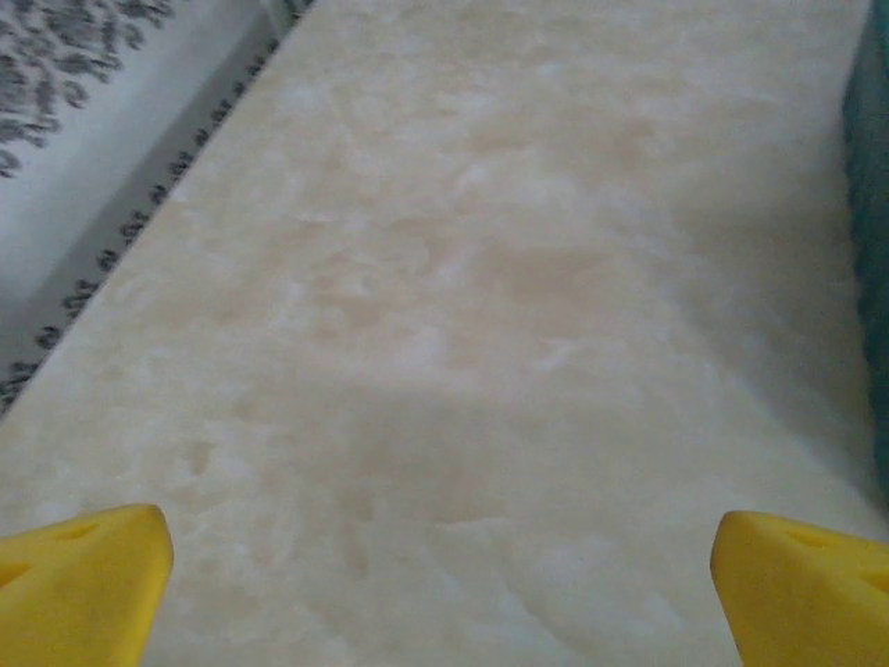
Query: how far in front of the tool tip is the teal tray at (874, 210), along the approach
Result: Around 9.0 centimetres forward.
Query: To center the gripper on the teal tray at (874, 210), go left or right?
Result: From what I can see, right.
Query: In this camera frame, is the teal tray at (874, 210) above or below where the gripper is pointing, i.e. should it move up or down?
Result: Head up to aim at the teal tray at (874, 210).
